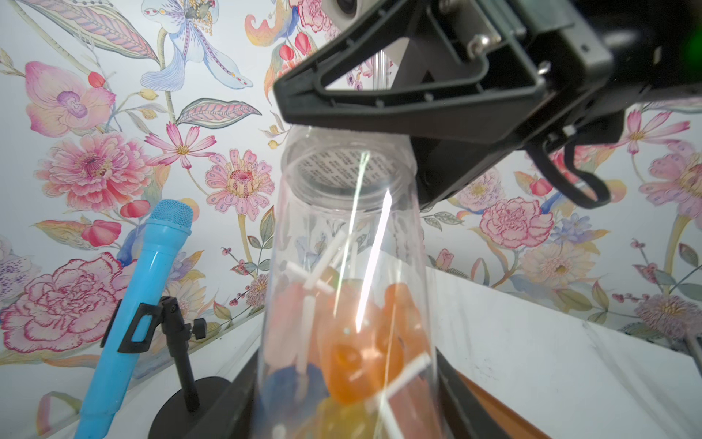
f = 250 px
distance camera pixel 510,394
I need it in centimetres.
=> 38.3 centimetres
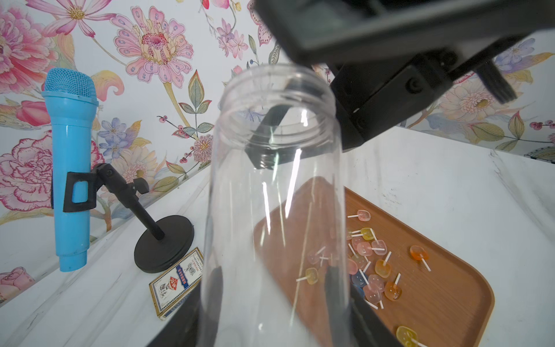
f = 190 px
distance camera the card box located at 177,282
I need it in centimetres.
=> 31.7 centimetres
